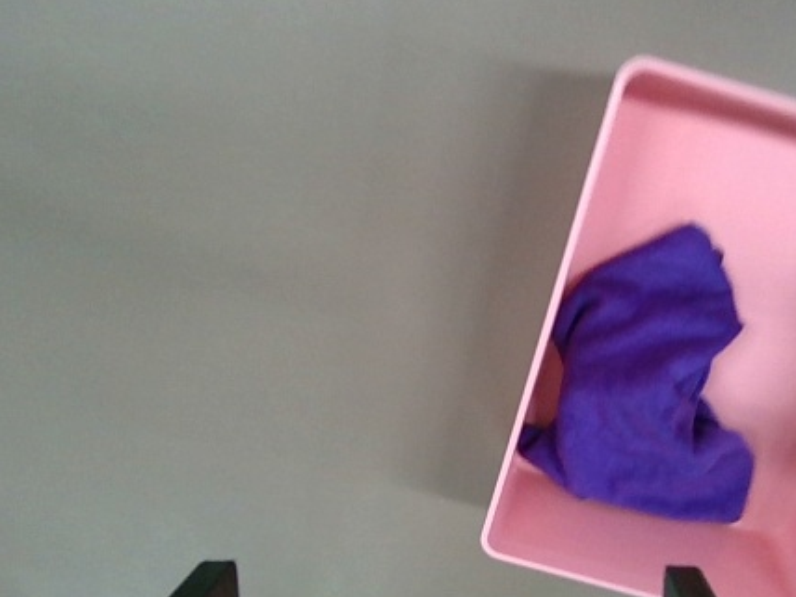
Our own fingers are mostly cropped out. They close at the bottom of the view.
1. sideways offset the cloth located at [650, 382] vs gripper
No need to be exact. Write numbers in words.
right one hundred eight millimetres
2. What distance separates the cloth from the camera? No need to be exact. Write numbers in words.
four hundred seventy-six millimetres
